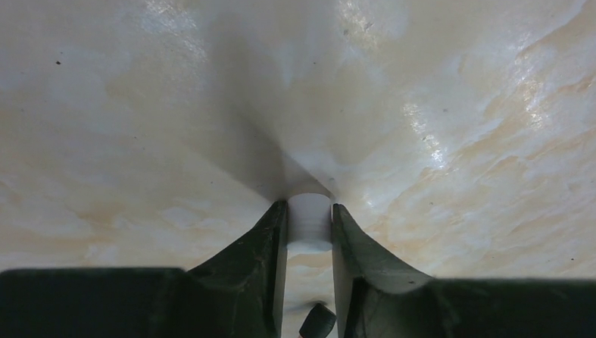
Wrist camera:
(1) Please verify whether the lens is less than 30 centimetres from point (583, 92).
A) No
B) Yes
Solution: B) Yes
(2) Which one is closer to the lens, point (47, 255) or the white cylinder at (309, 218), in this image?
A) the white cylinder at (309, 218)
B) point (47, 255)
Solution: A) the white cylinder at (309, 218)
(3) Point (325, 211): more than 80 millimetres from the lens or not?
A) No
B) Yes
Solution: B) Yes
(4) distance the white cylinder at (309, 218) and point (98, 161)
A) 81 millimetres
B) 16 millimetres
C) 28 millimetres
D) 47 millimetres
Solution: A) 81 millimetres
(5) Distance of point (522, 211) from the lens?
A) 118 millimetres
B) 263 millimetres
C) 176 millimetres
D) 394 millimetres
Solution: C) 176 millimetres
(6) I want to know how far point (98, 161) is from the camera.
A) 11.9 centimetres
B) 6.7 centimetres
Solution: A) 11.9 centimetres
